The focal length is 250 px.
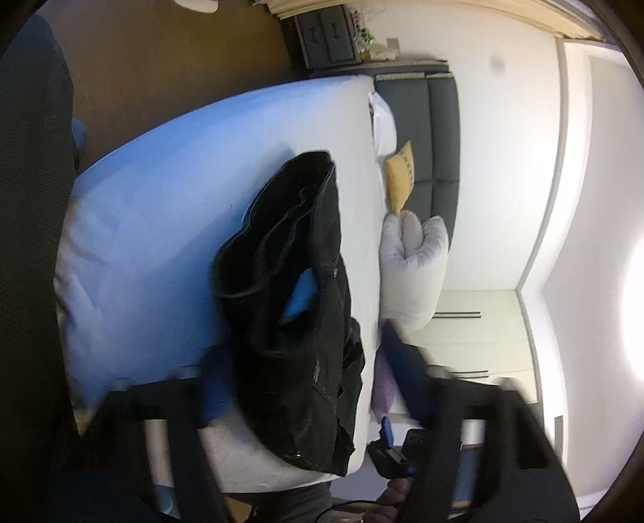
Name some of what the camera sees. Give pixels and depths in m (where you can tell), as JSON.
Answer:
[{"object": "grey headboard", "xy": [439, 132], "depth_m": 1.542}, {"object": "white bed", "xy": [161, 209]}]

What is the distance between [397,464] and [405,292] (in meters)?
1.012

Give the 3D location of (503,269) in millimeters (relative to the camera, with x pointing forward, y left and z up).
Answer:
(2351, -2251, -136)

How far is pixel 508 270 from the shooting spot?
234.9cm

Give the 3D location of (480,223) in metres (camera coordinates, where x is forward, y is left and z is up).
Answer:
(2.083, -1.661, 0.348)

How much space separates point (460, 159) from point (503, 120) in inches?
23.01

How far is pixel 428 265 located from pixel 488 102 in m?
1.559

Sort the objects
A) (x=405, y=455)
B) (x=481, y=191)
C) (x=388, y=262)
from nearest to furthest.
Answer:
1. (x=405, y=455)
2. (x=388, y=262)
3. (x=481, y=191)

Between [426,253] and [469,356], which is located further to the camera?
[469,356]

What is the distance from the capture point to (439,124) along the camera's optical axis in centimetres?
150.3

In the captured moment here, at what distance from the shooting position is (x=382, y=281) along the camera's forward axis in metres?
1.259

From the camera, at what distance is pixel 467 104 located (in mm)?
1443

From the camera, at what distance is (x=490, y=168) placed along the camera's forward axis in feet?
5.685

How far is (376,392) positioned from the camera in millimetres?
1135

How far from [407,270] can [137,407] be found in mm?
1246

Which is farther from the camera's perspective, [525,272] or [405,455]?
[525,272]

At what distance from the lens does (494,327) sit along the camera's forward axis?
234.7cm

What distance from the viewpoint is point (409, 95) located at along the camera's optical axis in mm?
1428
